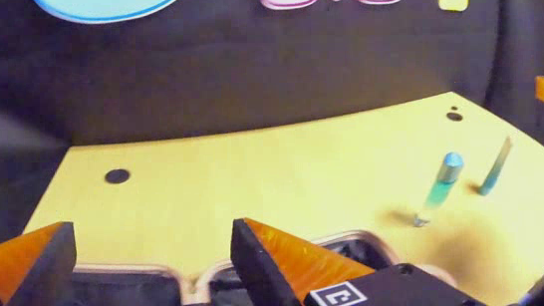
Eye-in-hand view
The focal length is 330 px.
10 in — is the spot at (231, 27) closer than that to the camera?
No
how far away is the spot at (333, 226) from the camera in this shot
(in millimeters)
463 mm
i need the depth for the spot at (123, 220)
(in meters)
0.430 m
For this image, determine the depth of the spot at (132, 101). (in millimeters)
548 mm
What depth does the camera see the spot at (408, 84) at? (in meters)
0.762 m
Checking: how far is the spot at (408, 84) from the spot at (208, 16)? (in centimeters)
54.0 cm
